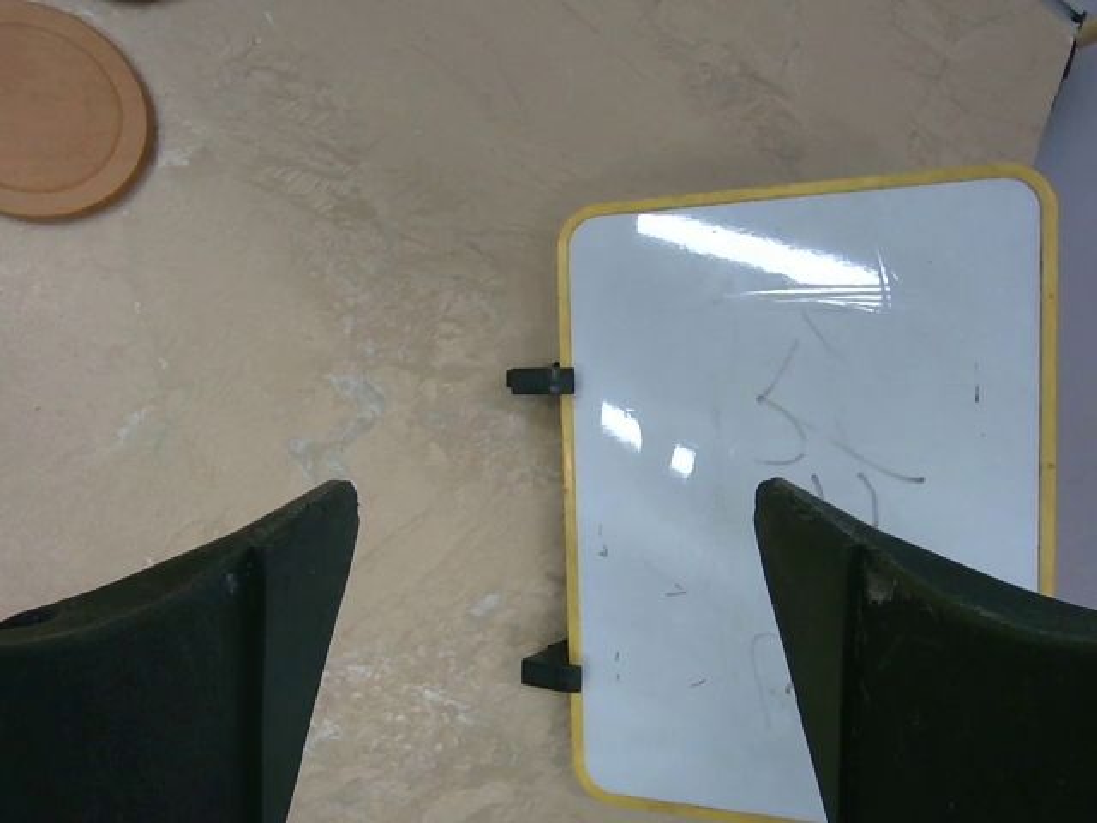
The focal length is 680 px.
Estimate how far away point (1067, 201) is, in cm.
45.6
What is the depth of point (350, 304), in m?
0.33
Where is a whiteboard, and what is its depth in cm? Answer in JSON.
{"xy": [806, 465], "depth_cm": 30.4}
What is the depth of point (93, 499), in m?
0.30
